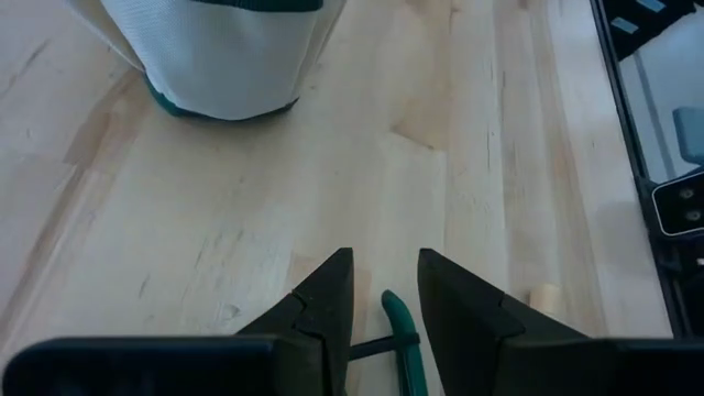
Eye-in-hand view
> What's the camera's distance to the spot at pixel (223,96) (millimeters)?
around 158 millimeters
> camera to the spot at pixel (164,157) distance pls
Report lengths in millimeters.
around 174 millimeters
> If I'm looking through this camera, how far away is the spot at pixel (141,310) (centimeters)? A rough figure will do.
around 15 centimeters
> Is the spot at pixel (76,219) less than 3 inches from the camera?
no
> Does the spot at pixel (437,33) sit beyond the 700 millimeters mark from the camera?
no
